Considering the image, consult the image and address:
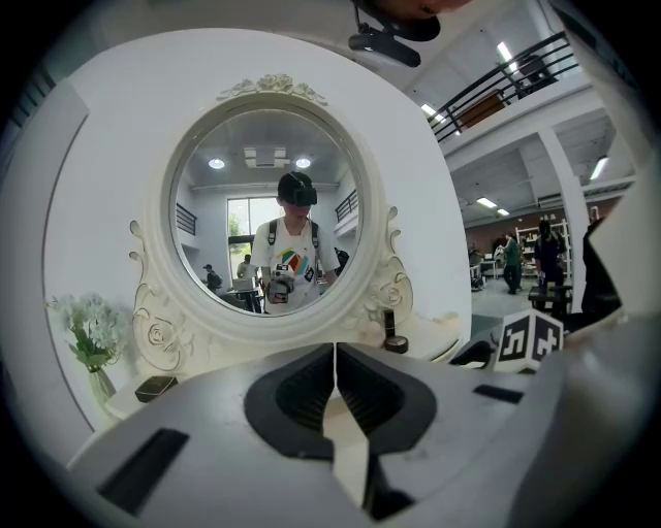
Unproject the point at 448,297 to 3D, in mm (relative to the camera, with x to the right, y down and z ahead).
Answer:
(464, 130, 524)

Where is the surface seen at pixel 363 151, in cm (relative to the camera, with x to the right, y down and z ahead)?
(8.3, -30.4, 35.3)

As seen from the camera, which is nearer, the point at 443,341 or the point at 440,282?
the point at 443,341

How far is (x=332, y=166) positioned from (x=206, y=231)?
35.2 cm

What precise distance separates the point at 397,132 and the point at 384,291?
0.625m

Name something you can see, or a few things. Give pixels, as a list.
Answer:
- oval mirror (274, 223)
- small dark box (155, 388)

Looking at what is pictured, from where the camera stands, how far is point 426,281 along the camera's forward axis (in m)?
0.451

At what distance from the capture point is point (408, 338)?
0.318m

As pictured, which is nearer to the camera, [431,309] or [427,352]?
[427,352]

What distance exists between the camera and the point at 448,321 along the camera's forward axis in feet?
1.165

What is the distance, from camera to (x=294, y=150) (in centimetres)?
35.8

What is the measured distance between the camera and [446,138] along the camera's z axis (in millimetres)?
1871

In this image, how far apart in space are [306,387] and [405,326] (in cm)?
38.2

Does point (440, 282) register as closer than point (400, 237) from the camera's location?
No

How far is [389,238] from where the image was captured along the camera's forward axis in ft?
1.229

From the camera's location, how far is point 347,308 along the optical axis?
317 millimetres

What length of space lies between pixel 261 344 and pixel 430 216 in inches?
25.19

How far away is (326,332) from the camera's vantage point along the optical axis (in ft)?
1.023
